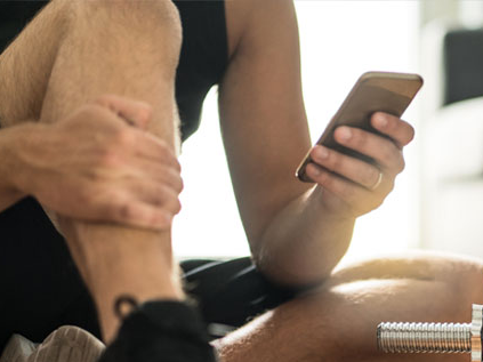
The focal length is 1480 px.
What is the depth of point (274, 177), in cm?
152.1
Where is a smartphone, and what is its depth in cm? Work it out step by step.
Pixel: (365, 106)
Opposite edges: (296, 170), (418, 74)
Apparent size = √((418 - 296)² + (170 - 74)²) = 155 px
Actual size ≈ 13.5 cm
Depth = focal length × actual size / apparent size = 1480 × 13.5 / 155 = 128.9 cm
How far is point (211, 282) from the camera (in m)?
1.512
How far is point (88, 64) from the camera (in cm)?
110.8
